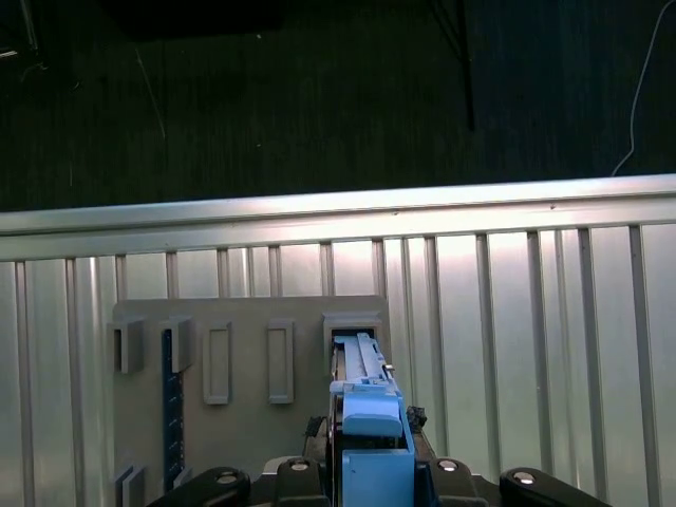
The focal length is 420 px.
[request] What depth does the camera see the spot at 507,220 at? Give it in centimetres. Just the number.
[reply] 31.9
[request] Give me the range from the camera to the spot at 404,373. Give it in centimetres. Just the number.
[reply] 31.5
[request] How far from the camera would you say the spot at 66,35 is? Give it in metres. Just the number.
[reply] 1.160
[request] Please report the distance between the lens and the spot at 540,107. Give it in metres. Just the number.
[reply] 1.159
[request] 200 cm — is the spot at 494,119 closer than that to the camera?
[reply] yes
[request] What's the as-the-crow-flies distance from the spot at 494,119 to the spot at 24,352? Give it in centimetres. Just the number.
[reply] 117.1
